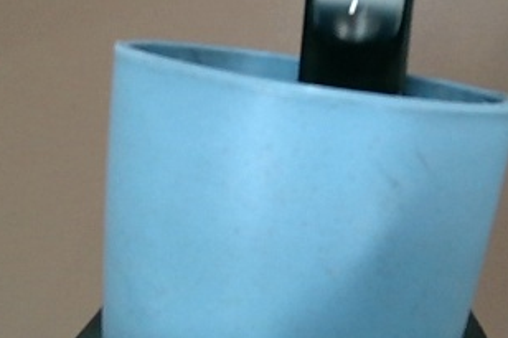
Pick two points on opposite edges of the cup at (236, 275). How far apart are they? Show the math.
Physical size ≈ 6.8 cm
Endpoints: (106, 269), (475, 287)
Apparent size = √((475 - 106)² + (287 - 269)²) = 369 px
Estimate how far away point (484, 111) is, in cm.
10.3
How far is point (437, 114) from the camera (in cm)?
9.8
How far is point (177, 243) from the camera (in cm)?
10.3
